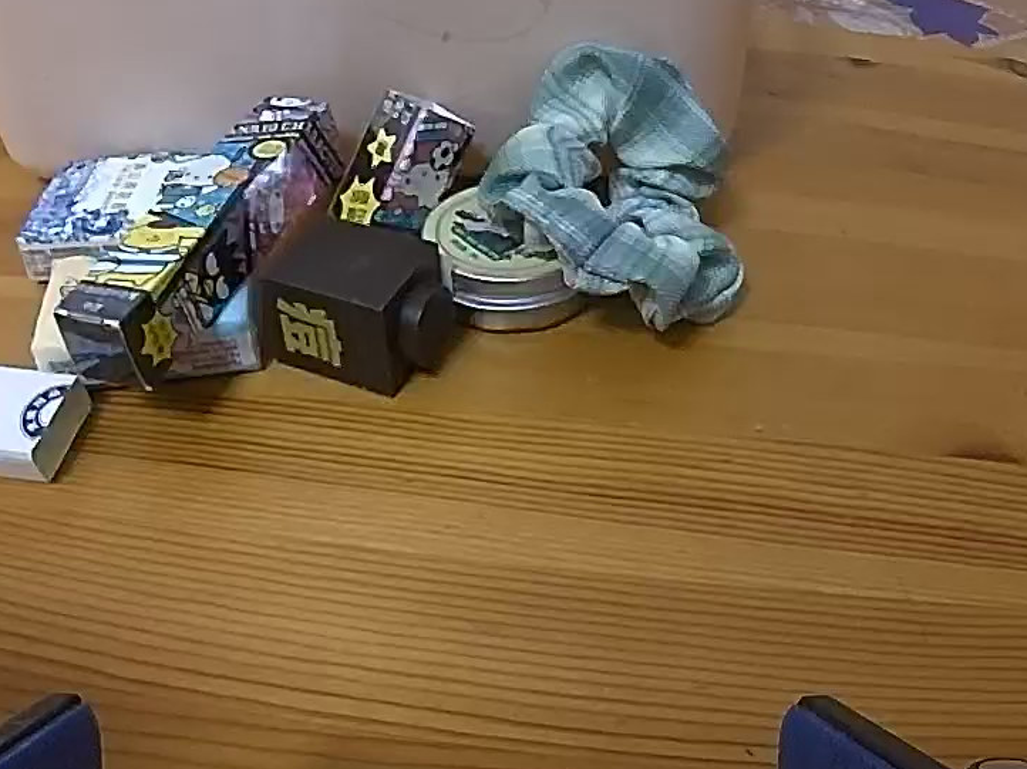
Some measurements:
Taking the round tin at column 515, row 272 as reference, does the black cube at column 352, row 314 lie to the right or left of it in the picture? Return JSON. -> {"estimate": "left"}
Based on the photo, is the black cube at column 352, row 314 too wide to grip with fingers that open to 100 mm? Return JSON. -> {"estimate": false}
